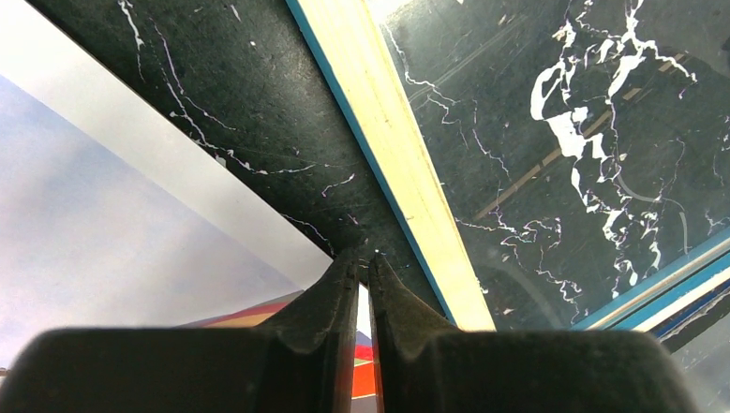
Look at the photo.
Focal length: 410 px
- the camera and the point at (451,140) less than 230 mm apart? (Y/N)
- Y
- Estimate the distance that separates the point at (7,340) and the point at (451,140). In millimeters, please. Roughly is fine.
- approximately 159 mm
- distance the point at (350,132) and the point at (238,376)
In millimeters, please. Roughly is fine.
- approximately 107 mm
- The point at (350,132) — depth, in millimeters? Roughly is fine.
- approximately 133 mm
